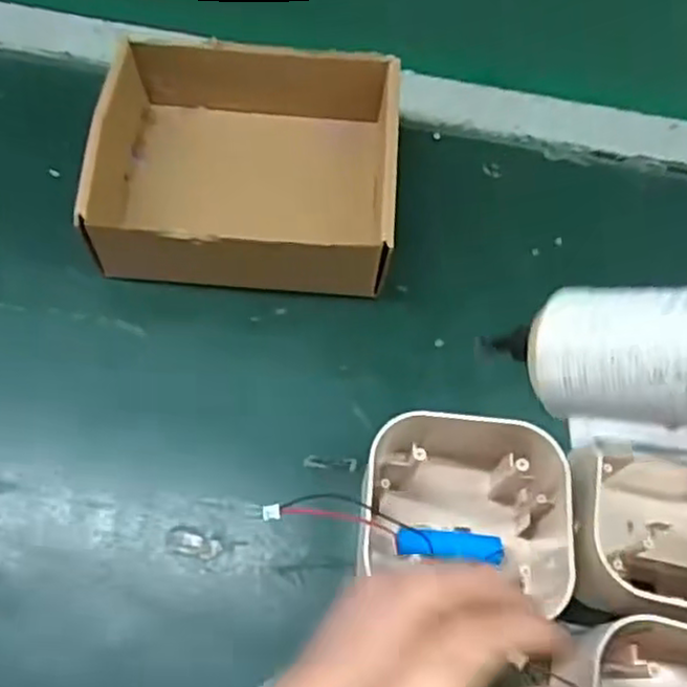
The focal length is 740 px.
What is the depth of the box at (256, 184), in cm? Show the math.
Edge pixels: (79, 172), (397, 172)
Physical size ≈ 18.6 cm
Apparent size = 397 − 79 = 318 px
Depth = focal length × physical size ÷ apparent size = 740 × 18.6 ÷ 318 = 43.3 cm
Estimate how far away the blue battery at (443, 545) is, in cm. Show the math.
Edge pixels: (394, 539), (504, 550)
Physical size ≈ 5.4 cm
Apparent size = √((504 − 394)² + (550 − 539)²) = 111 px
Depth = focal length × physical size ÷ apparent size = 740 × 5.4 ÷ 111 = 36.0 cm
